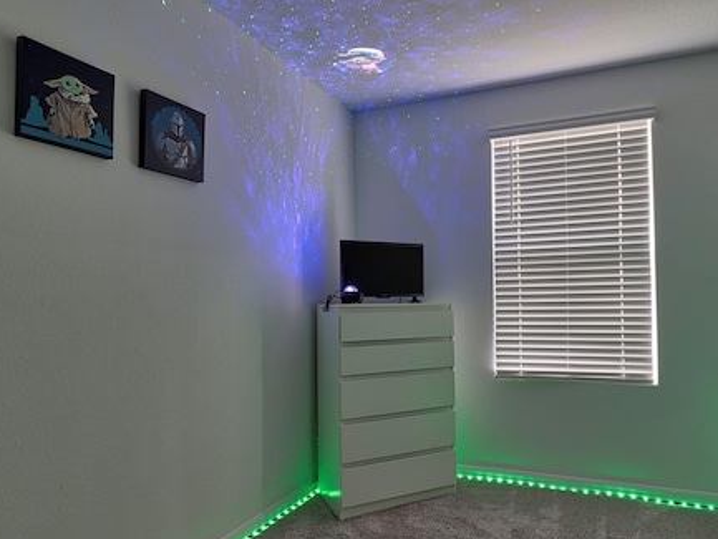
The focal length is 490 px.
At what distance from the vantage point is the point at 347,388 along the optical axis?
252cm

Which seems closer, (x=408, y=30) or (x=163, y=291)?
(x=163, y=291)

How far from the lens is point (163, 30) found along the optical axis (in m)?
2.06

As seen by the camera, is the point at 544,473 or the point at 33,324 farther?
the point at 544,473

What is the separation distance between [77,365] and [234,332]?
2.49 feet

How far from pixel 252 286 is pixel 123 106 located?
3.13 ft

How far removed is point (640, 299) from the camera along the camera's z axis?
2619 mm

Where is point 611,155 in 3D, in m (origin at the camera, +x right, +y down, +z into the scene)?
(1.46, -0.66, 2.73)

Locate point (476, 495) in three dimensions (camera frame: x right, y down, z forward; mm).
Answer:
(677, 1291, 2663)

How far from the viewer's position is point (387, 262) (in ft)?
9.71

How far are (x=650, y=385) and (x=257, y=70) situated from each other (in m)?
2.68

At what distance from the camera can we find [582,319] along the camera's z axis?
2754mm

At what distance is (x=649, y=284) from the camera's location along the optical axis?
261 cm

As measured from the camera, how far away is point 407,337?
268cm

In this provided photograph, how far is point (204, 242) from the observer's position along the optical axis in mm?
2211

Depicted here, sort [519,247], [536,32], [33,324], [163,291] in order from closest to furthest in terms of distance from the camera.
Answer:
1. [33,324]
2. [163,291]
3. [536,32]
4. [519,247]

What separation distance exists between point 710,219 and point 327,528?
8.40 feet

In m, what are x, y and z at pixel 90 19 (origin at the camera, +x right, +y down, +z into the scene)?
(-0.90, -0.84, 1.78)

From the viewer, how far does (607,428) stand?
2.64m

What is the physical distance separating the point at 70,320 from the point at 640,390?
8.94 ft

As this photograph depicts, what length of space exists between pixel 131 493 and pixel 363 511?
118 centimetres

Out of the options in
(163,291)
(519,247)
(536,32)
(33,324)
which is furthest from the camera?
(519,247)

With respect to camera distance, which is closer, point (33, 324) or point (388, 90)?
point (33, 324)
